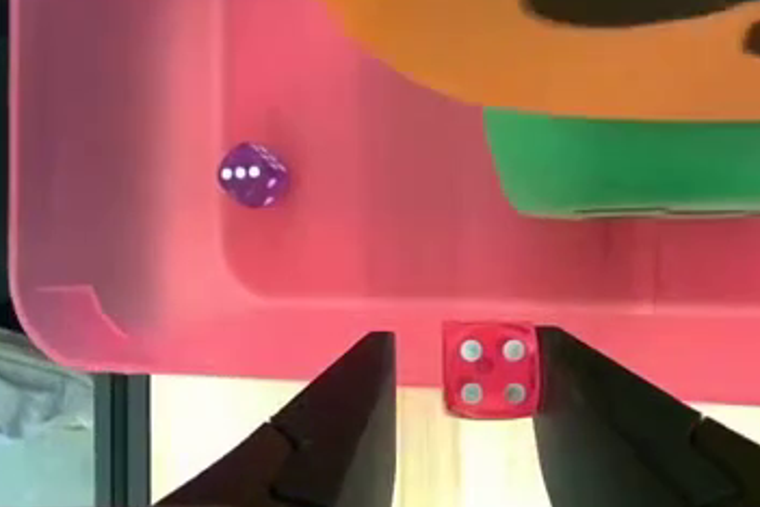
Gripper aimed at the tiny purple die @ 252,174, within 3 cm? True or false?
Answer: False
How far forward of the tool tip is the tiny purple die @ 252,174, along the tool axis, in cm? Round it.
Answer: 9
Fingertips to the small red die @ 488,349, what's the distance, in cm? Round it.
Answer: 1
